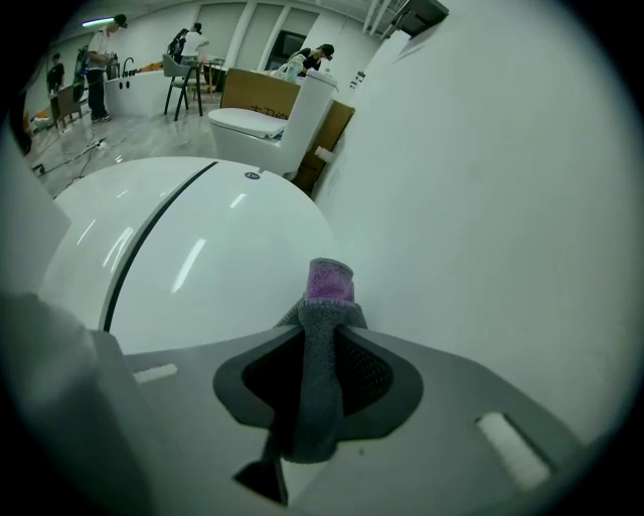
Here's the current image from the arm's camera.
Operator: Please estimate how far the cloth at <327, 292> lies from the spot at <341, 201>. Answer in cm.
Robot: 27.4 cm.
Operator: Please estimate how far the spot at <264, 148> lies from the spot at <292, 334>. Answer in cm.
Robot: 75.8 cm.
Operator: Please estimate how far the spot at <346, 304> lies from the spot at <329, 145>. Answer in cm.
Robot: 103.2 cm.
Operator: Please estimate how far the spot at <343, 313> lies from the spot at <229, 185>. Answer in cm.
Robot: 19.0 cm.
